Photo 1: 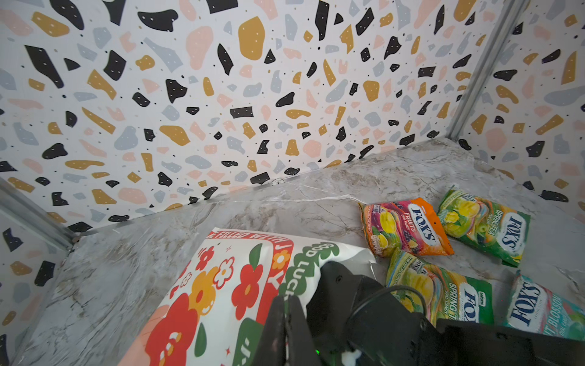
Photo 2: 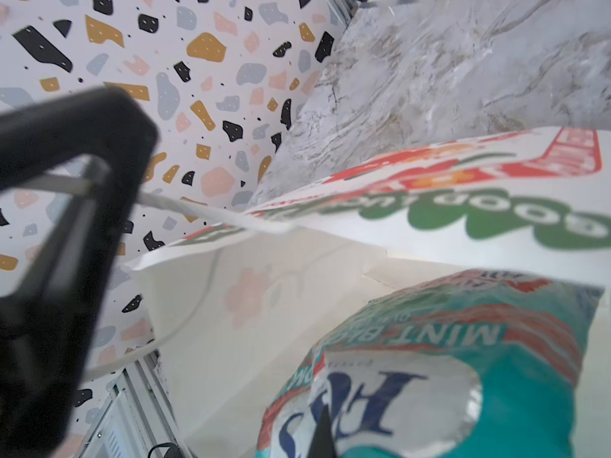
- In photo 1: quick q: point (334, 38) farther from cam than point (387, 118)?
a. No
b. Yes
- a
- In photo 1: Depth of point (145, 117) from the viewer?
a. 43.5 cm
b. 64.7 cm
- a
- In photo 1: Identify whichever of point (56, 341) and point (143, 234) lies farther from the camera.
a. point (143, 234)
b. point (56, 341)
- a
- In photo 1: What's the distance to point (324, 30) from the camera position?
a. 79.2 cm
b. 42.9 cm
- b
